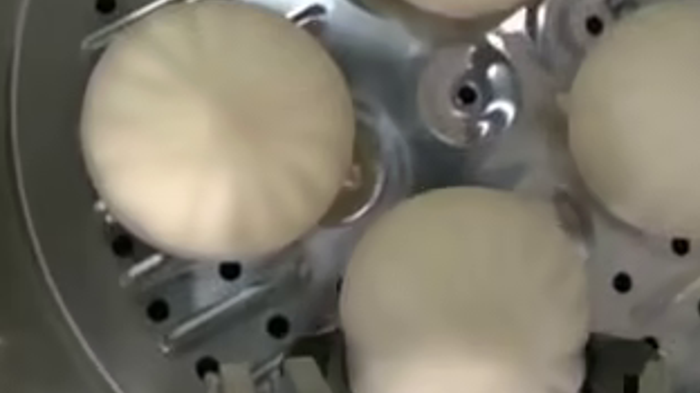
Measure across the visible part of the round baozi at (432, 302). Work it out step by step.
True span ≈ 7.8 cm
Edges: (339, 302), (586, 302)
Span in pixels = 586 − 339 = 247 px
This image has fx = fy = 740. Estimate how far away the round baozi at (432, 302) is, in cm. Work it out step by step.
Distance = focal length × true span ÷ span in pixels = 740 × 7.8 ÷ 247 = 23.4 cm
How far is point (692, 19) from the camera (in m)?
0.22
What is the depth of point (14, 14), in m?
0.22
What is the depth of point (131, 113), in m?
0.19
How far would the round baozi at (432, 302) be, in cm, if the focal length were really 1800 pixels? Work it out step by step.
Distance = focal length × true span ÷ span in pixels = 1800 × 7.8 ÷ 247 = 56.8 cm
